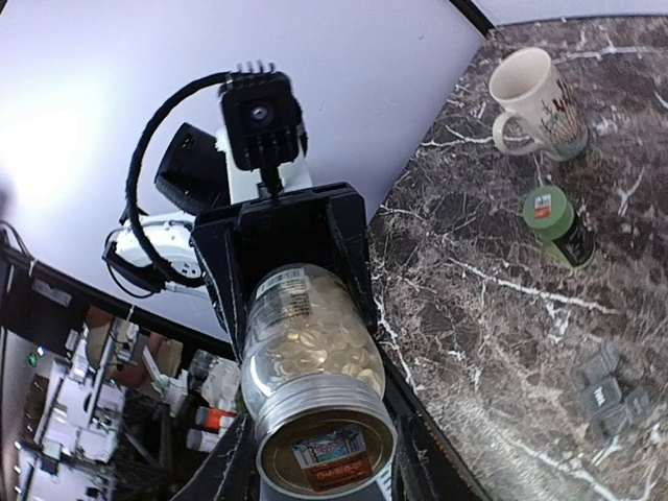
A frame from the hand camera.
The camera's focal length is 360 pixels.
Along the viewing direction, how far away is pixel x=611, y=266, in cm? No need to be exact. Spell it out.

thirty centimetres

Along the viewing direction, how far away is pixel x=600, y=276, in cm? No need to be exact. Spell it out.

thirty-one centimetres

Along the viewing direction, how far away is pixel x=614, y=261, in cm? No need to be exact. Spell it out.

thirty centimetres

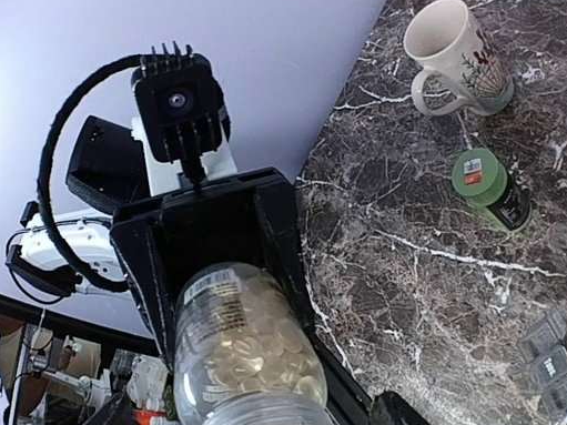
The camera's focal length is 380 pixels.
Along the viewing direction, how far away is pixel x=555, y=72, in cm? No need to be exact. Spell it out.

thirty-seven centimetres

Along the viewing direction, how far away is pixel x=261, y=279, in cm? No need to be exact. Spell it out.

fifteen centimetres

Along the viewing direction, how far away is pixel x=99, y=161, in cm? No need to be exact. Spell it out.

twenty-four centimetres

